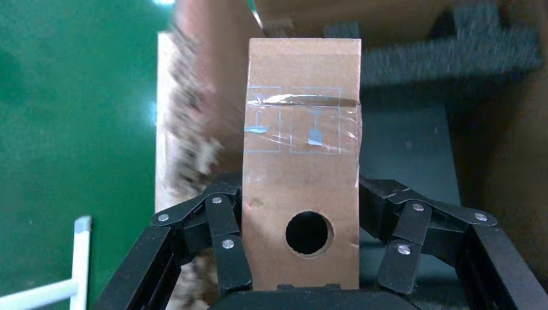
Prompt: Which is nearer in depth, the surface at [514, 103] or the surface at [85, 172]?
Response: The surface at [514, 103] sits closer.

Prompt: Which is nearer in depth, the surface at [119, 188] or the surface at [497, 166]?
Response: The surface at [497, 166] sits closer.

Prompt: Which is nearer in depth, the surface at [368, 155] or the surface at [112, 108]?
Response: The surface at [368, 155] sits closer.

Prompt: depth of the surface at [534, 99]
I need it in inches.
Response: Around 10.9in.

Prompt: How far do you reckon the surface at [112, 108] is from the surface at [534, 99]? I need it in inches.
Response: Just about 22.7in.

